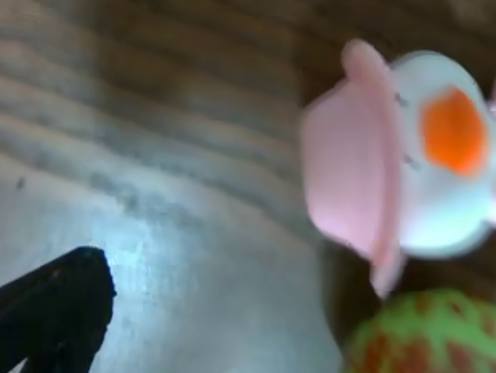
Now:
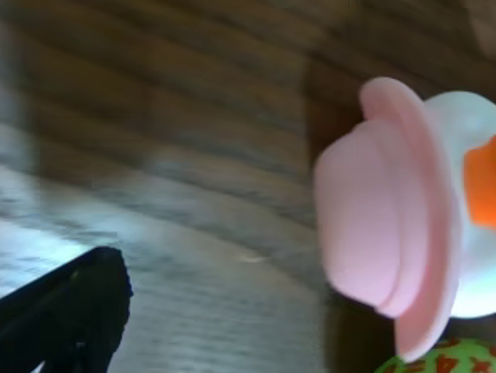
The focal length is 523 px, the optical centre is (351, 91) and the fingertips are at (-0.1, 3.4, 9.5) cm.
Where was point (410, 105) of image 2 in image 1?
[373, 63]
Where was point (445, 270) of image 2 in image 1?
[397, 204]
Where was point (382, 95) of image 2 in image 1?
[352, 57]
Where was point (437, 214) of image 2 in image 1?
[389, 156]
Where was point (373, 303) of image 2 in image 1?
[346, 242]
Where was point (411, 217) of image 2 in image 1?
[371, 162]
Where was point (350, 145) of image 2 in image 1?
[326, 104]
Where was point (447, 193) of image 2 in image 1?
[397, 137]
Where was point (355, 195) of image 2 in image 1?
[328, 146]
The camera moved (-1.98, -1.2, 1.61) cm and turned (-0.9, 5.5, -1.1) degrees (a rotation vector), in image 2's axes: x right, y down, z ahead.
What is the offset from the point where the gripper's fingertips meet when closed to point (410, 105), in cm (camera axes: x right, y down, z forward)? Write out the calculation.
In image 1: (373, 63)
Lens distortion: small
Without the rotation = (373, 63) rotated by (0.9, -5.5, 1.1) degrees = (323, 55)
Parallax in x = 323 - 410 = -87 px
Pixels from centre = 323 - 351 = -28 px
Depth = (focal length × move right - pixels from centre × move ahead) / parallax = (523 × (-1.98) - (-28) × 1.61) / (-87) = (-1035.54 - (-45.08)) / (-87) = -990.46 / (-87) = 11.4 cm
Right of the camera = (x - centre x) × depth / focal length = (410 - 351) × 11.4 / 523 = 1.3 cm
Down from the camera = (y - centre y) × depth / focal length = (105 - 91) × 11.4 / 523 = 0.3 cm
From the fingertips = (right, down, depth) - fingertips = (1.3, 0.3, 11.4) - (-0.1, 3.4, 9.5) = (1.4, -3.1, 1.9) cm
Between the fingers? no
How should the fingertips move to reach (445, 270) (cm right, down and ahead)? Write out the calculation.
In image 1: (397, 204)
Lens distortion: small
Without the rotation = (397, 204) rotated by (0.9, -5.5, 1.1) degrees = (345, 195)
Parallax in x = 345 - 445 = -100 px
Pixels from centre = 345 - 351 = -6 px
Depth = (focal length × move right - pixels from centre × move ahead) / parallax = (523 × (-1.98) - (-6) × 1.61) / (-100) = (-1035.54 - (-9.66)) / (-100) = -1025.88 / (-100) = 10.3 cm
Right of the camera = (x - centre x) × depth / focal length = (445 - 351) × 10.3 / 523 = 1.9 cm
Down from the camera = (y - centre y) × depth / focal length = (270 - 91) × 10.3 / 523 = 3.5 cm
From the fingertips = (right, down, depth) - fingertips = (1.9, 3.5, 10.3) - (-0.1, 3.4, 9.5) = (2.0, 0.1, 0.8) cm
Between the fingers? maybe
